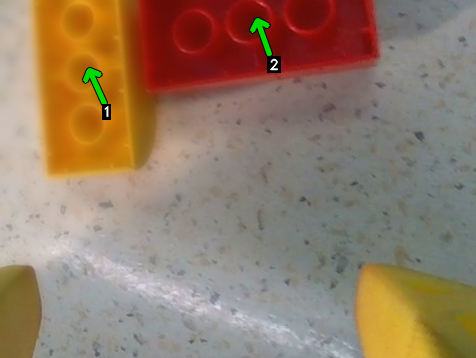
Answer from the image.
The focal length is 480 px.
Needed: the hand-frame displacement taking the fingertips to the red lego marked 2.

0.017 m right, 0.035 m up and 0.064 m forward

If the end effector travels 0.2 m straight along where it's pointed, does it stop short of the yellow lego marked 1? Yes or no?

no

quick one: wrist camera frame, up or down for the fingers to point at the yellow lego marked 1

up

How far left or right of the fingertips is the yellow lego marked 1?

0.033 m left

